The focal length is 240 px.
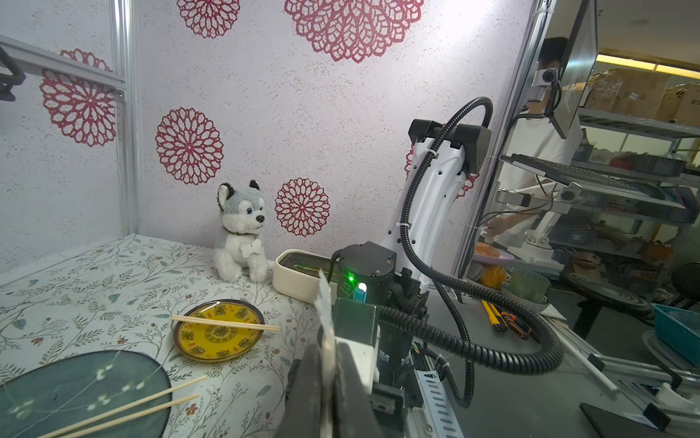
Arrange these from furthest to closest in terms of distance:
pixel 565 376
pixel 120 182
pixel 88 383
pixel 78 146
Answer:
pixel 120 182, pixel 78 146, pixel 565 376, pixel 88 383

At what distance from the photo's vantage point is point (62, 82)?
54.8cm

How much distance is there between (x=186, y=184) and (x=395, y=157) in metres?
0.630

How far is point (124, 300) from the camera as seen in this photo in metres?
0.496

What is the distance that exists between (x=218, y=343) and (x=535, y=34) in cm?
92.1

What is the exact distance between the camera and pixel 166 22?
65.5 centimetres

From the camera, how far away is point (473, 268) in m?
0.807

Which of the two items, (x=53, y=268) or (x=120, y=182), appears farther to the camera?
(x=120, y=182)

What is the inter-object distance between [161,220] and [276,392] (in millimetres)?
670

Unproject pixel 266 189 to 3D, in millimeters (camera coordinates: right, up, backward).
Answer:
(-200, 75, -739)

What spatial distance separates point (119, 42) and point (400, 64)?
2.416 ft

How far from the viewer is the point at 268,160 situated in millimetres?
719

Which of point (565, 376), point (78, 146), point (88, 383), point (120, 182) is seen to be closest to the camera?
point (88, 383)

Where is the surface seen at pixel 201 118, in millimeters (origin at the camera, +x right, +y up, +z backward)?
(-379, 262, -706)

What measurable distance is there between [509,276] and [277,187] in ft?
2.522

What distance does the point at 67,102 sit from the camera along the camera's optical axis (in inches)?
22.16

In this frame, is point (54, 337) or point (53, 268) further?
point (53, 268)

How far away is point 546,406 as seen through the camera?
0.423 m

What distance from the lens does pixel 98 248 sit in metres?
0.661

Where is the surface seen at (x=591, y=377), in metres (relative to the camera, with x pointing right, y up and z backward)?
(0.539, -0.313, -0.509)

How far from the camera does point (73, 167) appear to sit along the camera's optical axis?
593mm

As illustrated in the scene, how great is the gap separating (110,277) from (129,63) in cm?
53.8

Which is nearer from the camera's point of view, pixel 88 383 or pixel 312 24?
pixel 88 383
